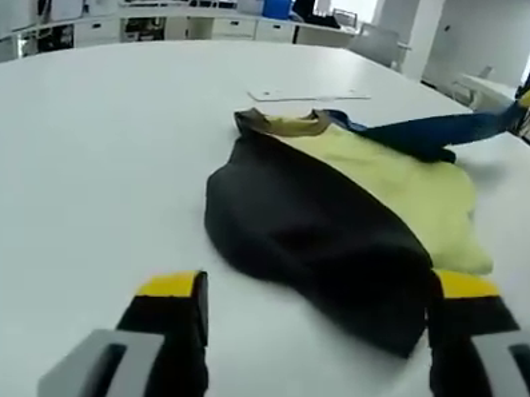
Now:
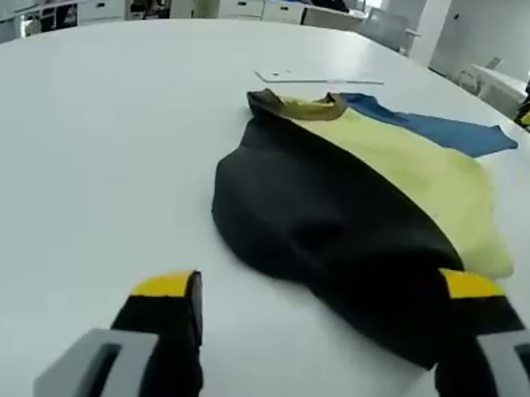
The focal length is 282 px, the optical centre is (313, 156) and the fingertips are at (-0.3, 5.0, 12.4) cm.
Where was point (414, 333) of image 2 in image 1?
[394, 329]
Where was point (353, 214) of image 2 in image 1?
[333, 221]
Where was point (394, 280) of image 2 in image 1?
[371, 279]
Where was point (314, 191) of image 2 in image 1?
[298, 201]
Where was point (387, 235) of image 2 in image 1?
[365, 239]
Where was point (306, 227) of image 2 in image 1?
[291, 234]
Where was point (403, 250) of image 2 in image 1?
[380, 252]
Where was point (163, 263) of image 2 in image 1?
[159, 267]
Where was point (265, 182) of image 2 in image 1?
[252, 194]
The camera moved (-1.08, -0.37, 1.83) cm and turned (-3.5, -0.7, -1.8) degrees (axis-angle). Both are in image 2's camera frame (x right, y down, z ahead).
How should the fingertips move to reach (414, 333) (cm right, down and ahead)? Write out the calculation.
Match in image 1: (394, 329)
Lens distortion: too large to triangulate
Depth by eye ~ 14.3 cm
Right of the camera ~ 6.3 cm
Down from the camera ~ 11.1 cm
Offset = (right, down, depth) - fingertips = (6.3, 11.1, 14.3) - (-0.3, 5.0, 12.4) = (6.6, 6.1, 1.9) cm
Would the fingertips close on that exact spot? no
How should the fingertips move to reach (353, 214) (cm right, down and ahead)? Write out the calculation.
Match in image 1: (333, 221)
Lens distortion: small
Without the rotation = (333, 221) rotated by (3.5, 0.7, 1.8) degrees = (334, 204)
Disparity in x = 334 - 353 = -19 px
Pixels from centre = 334 - 313 = 21 px
Depth = (focal length * move right - pixels from centre * move ahead) / disparity = (282 * (-1.08) - 21 * 1.83) / (-19) = (-304.56 - 38.43) / (-19) = -342.99 / (-19) = 18.1 cm
Right of the camera = (x - centre x) * depth / focal length = (353 - 313) * 18.1 / 282 = 2.6 cm
Down from the camera = (y - centre y) * depth / focal length = (214 - 156) * 18.1 / 282 = 3.7 cm
Offset = (right, down, depth) - fingertips = (2.6, 3.7, 18.1) - (-0.3, 5.0, 12.4) = (2.9, -1.3, 5.7) cm
Would the fingertips close on that exact spot? no
